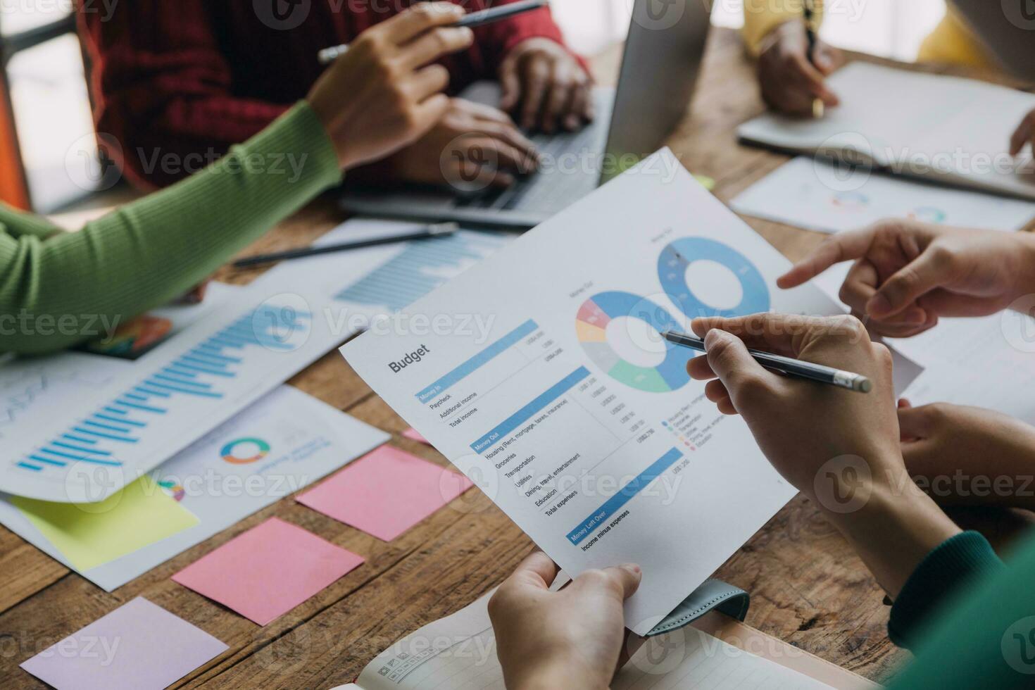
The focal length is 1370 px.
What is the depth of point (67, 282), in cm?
91.3
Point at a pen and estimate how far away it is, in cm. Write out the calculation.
Pixel: (349, 245)
Edge pixels: (233, 264), (458, 227)
Size in pixels = √((458 - 233)² + (264 - 227)²) = 228 px
Real size ≈ 17.1 cm
Distance from the camera = focal length × real size / size in pixels = 1370 × 17.1 / 228 = 102.8 cm
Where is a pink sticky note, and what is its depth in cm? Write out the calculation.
Pixel: (268, 569)
Edge pixels: (177, 581), (361, 557)
Size in pixels = √((361 - 177)² + (581 - 557)²) = 186 px
Real size ≈ 9.8 cm
Distance from the camera = focal length × real size / size in pixels = 1370 × 9.8 / 186 = 72.2 cm
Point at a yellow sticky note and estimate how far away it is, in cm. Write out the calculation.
Pixel: (108, 524)
Edge pixels: (37, 528), (193, 515)
Size in pixels = √((193 - 37)² + (528 - 515)²) = 157 px
Real size ≈ 8.6 cm
Distance from the camera = focal length × real size / size in pixels = 1370 × 8.6 / 157 = 75.0 cm
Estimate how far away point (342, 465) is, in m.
0.793
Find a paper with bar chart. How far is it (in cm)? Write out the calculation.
Pixel: (598, 381)
Edge pixels: (569, 208), (644, 630)
Size in pixels = √((644 - 569)² + (630 - 208)²) = 429 px
Real size ≈ 22.4 cm
Distance from the camera = focal length × real size / size in pixels = 1370 × 22.4 / 429 = 71.5 cm
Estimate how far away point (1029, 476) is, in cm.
72.3
